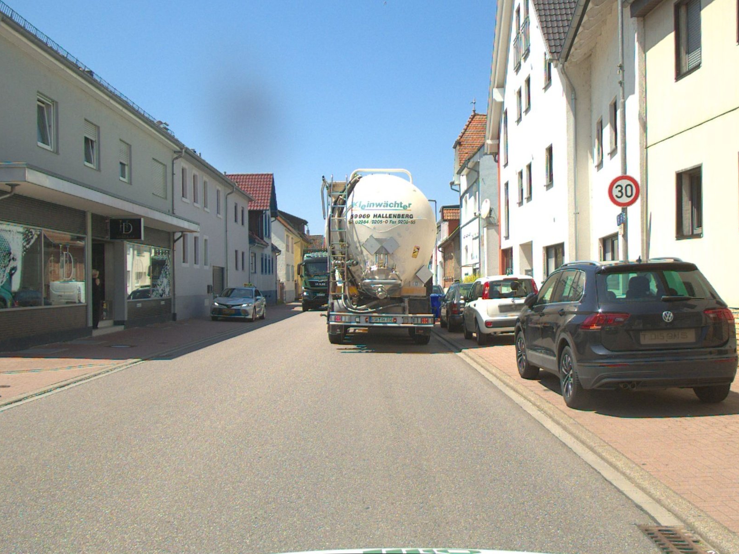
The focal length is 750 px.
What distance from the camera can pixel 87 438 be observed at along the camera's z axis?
24.3ft

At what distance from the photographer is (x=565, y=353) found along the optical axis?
29.6ft

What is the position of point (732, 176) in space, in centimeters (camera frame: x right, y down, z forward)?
(553, -146, 1124)

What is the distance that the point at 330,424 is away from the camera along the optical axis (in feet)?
25.7

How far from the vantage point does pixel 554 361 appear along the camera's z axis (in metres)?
9.30

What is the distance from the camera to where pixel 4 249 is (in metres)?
16.2

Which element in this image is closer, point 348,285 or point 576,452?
point 576,452

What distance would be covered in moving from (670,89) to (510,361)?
5.48 metres

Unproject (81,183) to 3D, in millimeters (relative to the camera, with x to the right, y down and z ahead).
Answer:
(-7889, -2439, 20559)

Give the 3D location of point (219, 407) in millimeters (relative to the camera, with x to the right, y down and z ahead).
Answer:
(-1802, 1494, 8987)

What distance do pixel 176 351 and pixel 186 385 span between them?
22.7 ft

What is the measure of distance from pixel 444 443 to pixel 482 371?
570 cm

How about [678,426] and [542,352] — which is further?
[542,352]

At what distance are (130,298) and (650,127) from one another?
72.3 feet

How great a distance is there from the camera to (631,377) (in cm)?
784

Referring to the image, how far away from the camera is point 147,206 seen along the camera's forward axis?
75.8ft

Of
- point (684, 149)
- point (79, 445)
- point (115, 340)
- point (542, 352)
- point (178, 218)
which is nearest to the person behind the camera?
point (79, 445)

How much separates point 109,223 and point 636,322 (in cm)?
1843

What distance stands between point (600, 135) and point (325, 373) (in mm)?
11105

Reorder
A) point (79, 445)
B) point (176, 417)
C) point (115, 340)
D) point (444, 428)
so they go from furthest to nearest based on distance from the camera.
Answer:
point (115, 340), point (176, 417), point (444, 428), point (79, 445)

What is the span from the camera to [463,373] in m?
12.3

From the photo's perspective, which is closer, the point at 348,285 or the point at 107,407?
the point at 107,407

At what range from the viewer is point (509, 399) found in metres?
9.57
